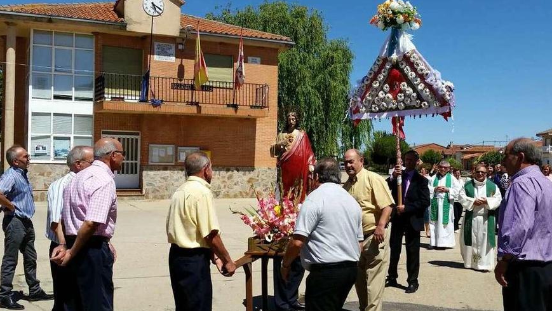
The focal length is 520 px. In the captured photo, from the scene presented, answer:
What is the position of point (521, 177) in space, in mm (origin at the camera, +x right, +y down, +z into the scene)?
(1939, 175, 4142)

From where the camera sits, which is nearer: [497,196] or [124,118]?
[497,196]

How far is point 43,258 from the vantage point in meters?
9.35

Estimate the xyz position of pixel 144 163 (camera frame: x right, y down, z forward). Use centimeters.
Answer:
(-559, 32, 2231)

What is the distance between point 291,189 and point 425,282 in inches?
125

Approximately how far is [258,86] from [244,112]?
1885 mm

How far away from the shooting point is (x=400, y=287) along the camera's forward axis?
25.2 ft

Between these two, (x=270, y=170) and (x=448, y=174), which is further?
(x=270, y=170)

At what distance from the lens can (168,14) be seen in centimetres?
2249

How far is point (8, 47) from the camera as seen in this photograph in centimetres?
2103

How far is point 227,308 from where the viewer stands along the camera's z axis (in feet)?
21.2

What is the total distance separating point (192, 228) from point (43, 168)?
60.9ft

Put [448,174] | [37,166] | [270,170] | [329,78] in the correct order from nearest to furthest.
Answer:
1. [448,174]
2. [37,166]
3. [270,170]
4. [329,78]

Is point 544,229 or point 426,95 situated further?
point 426,95

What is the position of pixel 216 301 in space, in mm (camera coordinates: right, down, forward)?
(-757, 1871, 6720)

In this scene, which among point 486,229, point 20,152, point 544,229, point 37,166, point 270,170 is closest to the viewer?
point 544,229

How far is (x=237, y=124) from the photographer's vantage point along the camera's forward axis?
79.0ft

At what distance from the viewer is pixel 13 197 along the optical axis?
6353mm

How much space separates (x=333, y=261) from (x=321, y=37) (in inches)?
1115

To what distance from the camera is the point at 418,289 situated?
24.9ft

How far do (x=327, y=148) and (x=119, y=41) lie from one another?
12980 mm

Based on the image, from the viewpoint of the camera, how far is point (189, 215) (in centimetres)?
436

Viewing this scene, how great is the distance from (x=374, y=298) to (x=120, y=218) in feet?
38.2
